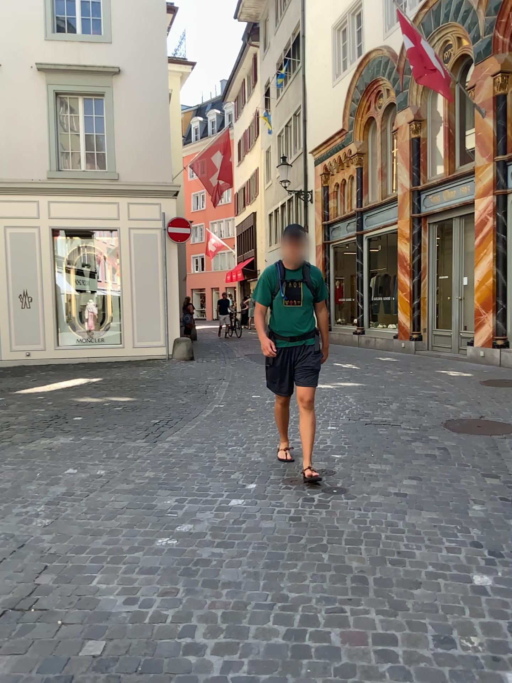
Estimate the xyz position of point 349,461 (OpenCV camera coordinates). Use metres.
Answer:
(0.73, 0.97, 4.51)

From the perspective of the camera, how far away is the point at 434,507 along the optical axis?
357 centimetres

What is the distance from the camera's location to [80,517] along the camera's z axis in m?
3.53

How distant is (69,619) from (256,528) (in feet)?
3.83

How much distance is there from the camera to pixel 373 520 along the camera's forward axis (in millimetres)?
3357

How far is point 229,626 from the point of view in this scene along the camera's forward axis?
90.2 inches

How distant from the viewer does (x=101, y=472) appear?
14.5 ft

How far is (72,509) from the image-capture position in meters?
3.67

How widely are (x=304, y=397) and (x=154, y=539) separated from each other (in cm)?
157

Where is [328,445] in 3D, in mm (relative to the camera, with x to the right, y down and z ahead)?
(617, 923, 4945)

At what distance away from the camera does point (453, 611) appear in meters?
2.39

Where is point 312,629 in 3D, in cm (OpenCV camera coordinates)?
(22, 115, 225)

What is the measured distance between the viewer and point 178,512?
356 cm

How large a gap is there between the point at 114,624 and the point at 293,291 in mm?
2585

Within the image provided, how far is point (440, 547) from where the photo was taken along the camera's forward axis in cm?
300

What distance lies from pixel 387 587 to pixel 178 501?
1615 mm
